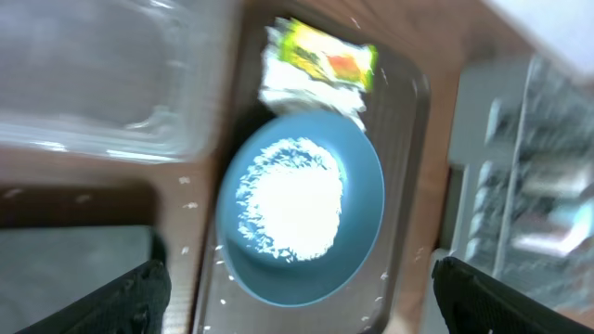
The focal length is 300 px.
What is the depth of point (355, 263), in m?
0.375
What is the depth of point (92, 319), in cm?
6.4
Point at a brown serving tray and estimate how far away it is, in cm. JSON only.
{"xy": [354, 311], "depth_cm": 42.6}
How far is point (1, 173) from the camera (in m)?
0.217
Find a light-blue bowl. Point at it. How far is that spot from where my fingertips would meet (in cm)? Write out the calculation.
Where the fingertips would meet: pixel (295, 274), depth ~ 9.5 cm
Light-blue bowl: pixel (295, 283), depth ~ 34.0 cm
Ahead = object depth - fingertip depth = 34.0 - 9.5 = 24.5 cm
Right of the fingertips ~ -0.3 cm
Down from the fingertips ~ 9.7 cm
Straight-line distance = sqrt(ahead**2 + right**2 + down**2) = sqrt(24.5**2 + (-0.3)**2 + 9.7**2) = 26.4 cm
